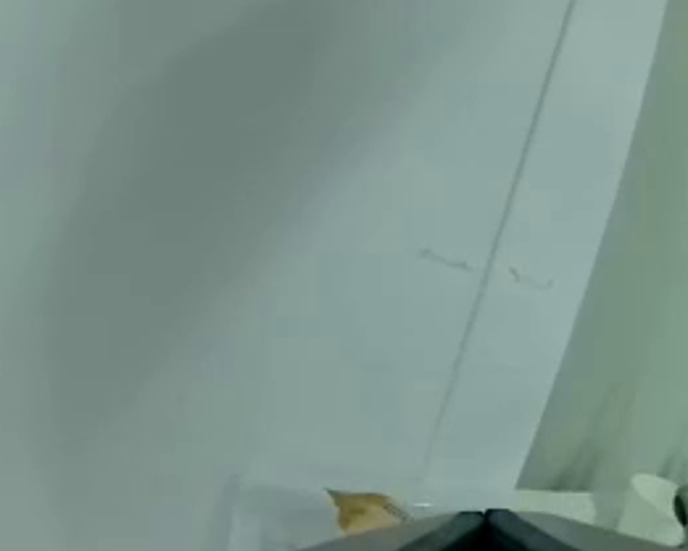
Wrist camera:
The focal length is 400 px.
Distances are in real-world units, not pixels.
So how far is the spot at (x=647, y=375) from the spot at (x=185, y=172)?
603 mm
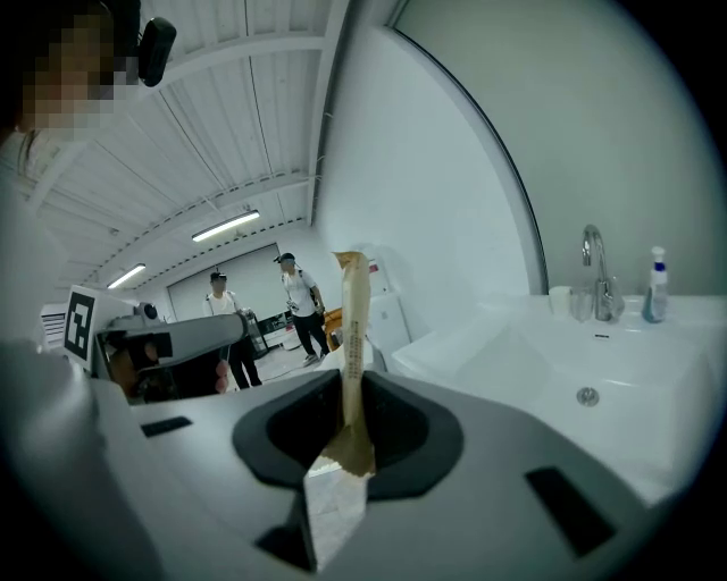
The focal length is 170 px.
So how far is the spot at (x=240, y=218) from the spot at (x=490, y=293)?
3009 mm
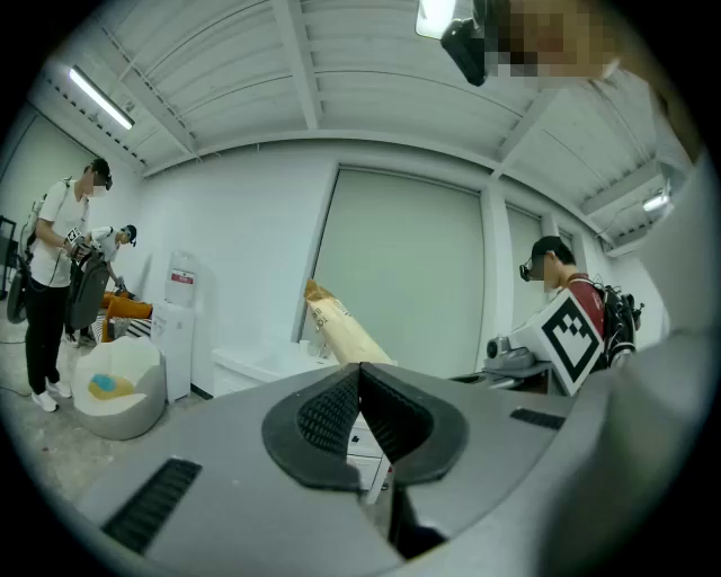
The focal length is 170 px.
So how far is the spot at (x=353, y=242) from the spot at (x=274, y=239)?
664 mm
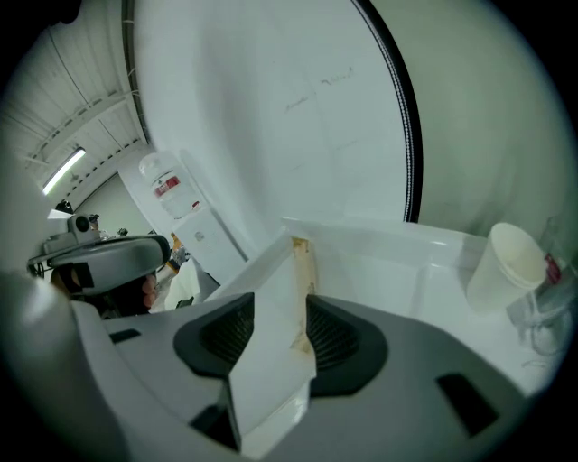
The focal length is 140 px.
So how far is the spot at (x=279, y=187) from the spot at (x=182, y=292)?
1506 mm
